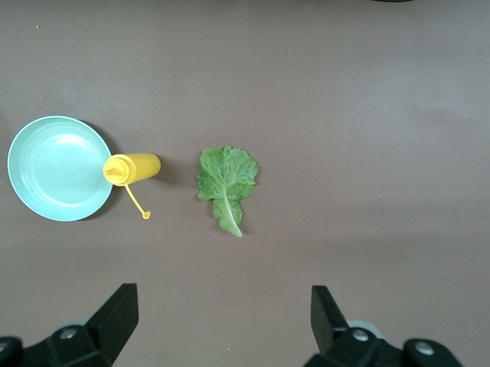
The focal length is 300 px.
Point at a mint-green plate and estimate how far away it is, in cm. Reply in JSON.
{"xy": [58, 154], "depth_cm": 56.7}
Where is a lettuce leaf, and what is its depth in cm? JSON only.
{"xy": [228, 171], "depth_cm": 55.9}
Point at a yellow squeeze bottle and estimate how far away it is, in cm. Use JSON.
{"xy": [125, 170], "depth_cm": 42.5}
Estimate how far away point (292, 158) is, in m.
0.572
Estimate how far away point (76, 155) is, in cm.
56.7
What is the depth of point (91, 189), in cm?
57.5
